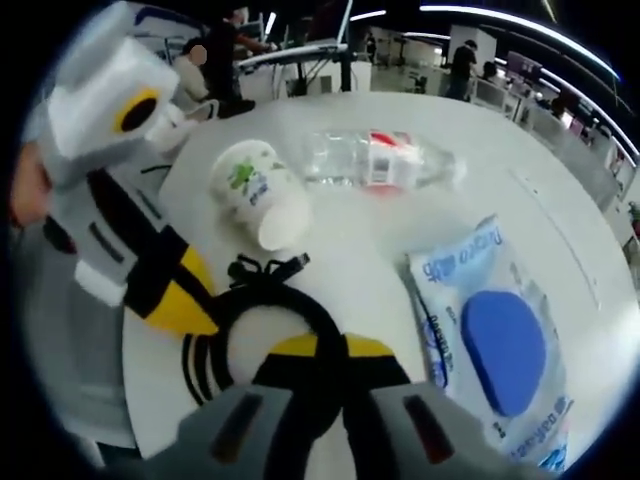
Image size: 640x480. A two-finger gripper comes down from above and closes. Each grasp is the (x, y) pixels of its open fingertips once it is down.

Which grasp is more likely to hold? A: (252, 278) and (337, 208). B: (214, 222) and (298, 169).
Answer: B

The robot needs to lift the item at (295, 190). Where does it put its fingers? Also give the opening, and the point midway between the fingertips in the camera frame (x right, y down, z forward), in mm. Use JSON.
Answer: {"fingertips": [[217, 221], [300, 174]], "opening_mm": 81, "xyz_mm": [-56, -38, 160]}

